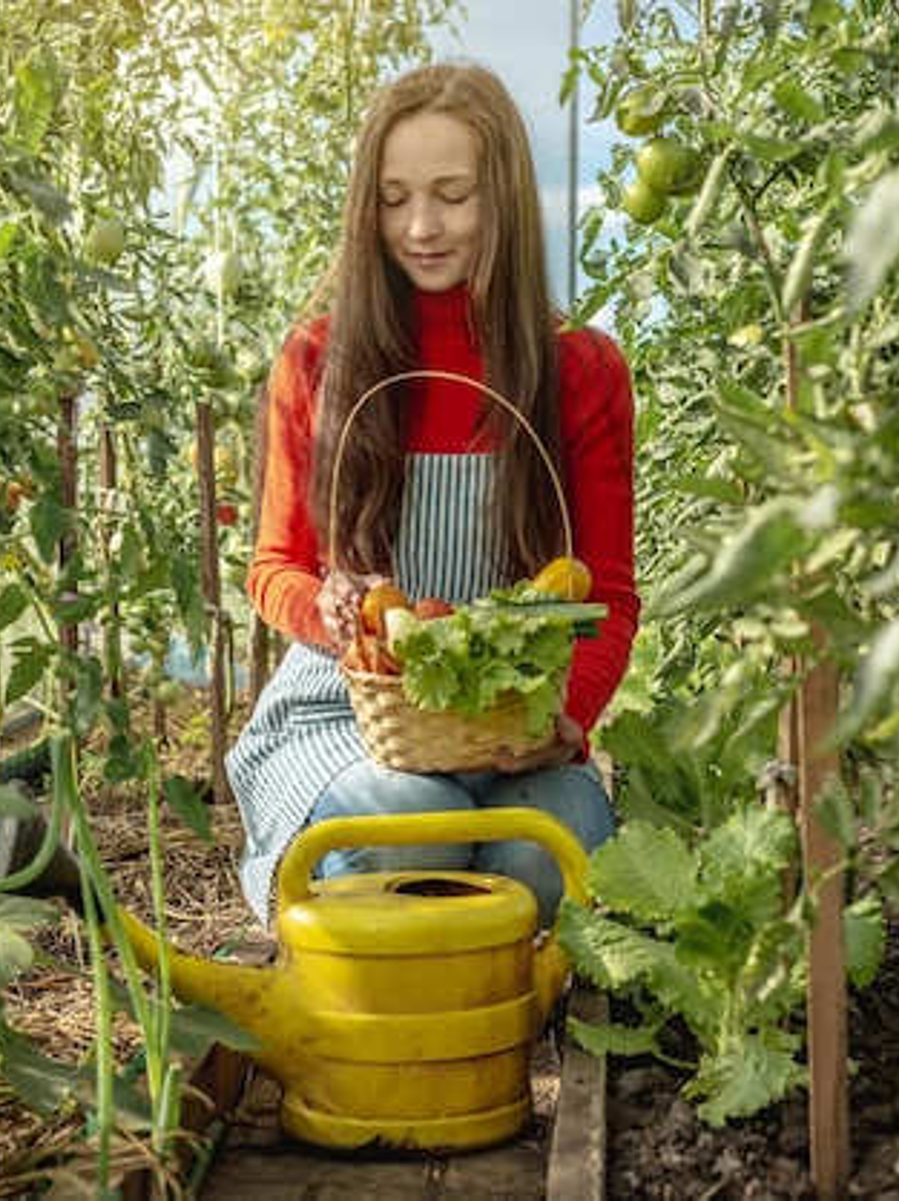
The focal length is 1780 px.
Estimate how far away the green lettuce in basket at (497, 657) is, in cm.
178.3
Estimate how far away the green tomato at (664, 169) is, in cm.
148.7
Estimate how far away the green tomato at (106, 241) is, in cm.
192.9
